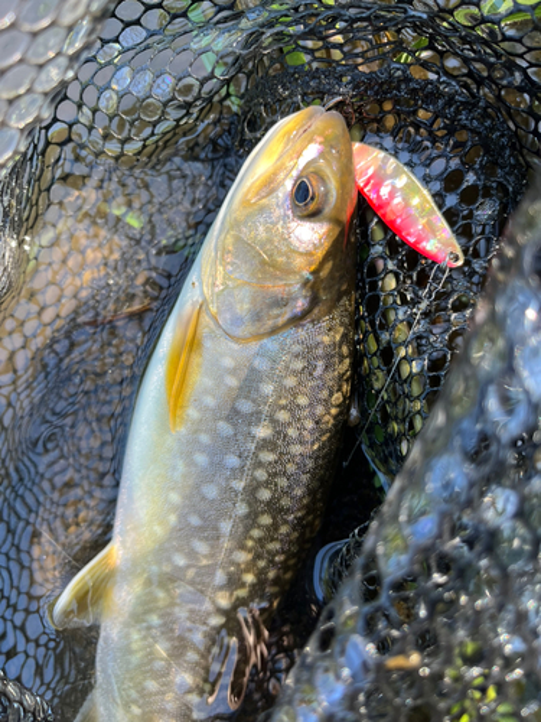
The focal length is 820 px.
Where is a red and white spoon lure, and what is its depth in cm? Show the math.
Pixel: (404, 205)
Opposite edges: (352, 143), (458, 264)
Apparent size = sqrt((458 - 352)**2 + (264 - 143)**2) = 161 px
Physical size ~ 3.5 cm
Depth = focal length * physical size / apparent size = 820 * 3.5 / 161 = 17.8 cm
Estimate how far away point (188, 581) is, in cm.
18.2
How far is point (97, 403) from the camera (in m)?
0.207
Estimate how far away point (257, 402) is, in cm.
17.9
